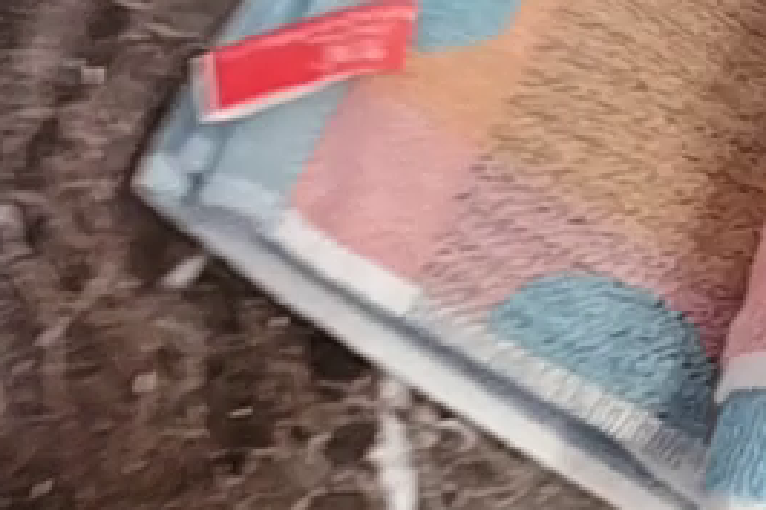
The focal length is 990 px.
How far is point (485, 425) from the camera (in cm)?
18.6
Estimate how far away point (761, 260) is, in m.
0.177
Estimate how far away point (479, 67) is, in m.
0.189
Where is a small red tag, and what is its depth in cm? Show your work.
Pixel: (249, 76)
Opposite edges: (196, 90), (412, 27)
Apparent size = √((412 − 196)² + (90 − 27)²) = 225 px
Actual size ≈ 4.1 cm
Distance = focal length × actual size / apparent size = 990 × 4.1 / 225 = 18.0 cm
